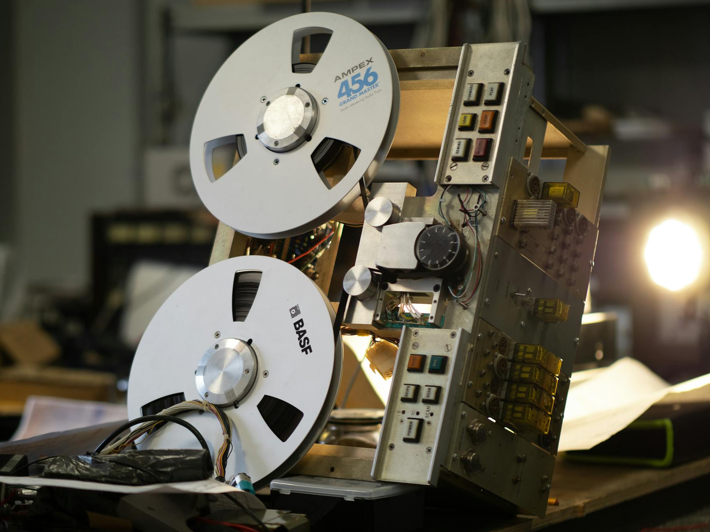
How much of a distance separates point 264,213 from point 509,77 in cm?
42

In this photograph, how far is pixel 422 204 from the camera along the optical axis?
1.29 m

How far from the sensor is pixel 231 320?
1388 mm

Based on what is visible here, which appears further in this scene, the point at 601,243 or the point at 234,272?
the point at 601,243

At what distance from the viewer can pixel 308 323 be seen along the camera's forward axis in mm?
1313

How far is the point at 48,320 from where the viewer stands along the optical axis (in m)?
4.58

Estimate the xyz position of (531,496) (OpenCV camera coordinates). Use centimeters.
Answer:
(26, 34, 133)

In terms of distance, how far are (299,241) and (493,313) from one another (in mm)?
447

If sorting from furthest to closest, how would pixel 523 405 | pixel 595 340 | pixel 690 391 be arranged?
pixel 595 340 → pixel 690 391 → pixel 523 405

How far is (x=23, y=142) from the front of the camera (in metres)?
6.10

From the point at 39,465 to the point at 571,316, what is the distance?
2.72ft

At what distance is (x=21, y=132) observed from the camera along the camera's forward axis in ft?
20.0

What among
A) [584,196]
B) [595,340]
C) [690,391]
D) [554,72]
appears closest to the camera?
[584,196]

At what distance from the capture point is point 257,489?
1.31 meters

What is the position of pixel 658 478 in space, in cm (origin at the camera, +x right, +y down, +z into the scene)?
(55, 38, 162)

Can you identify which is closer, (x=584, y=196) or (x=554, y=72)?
(x=584, y=196)

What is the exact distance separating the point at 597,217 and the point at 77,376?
208cm

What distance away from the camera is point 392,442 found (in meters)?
1.19

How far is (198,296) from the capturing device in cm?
144

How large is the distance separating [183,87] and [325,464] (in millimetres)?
4826

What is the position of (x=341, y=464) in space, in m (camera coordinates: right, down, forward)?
(-0.02, 0.28, 1.27)

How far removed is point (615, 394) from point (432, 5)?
249 centimetres
